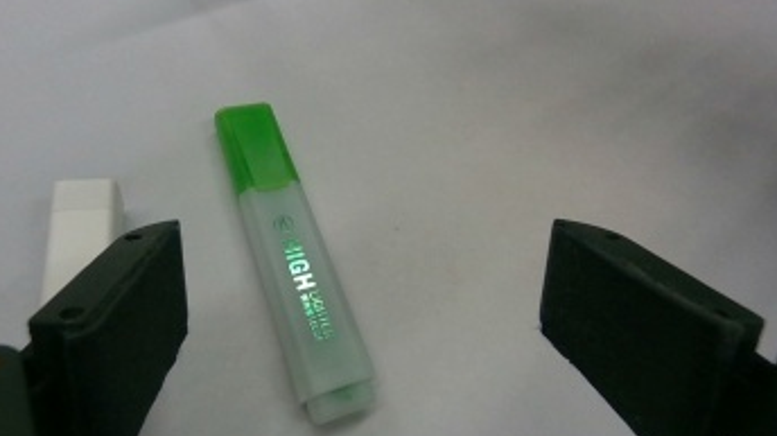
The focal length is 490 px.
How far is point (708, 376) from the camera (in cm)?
6.5
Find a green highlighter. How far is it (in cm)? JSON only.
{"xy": [324, 346], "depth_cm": 15.3}
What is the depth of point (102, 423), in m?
0.067
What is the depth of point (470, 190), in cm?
21.4
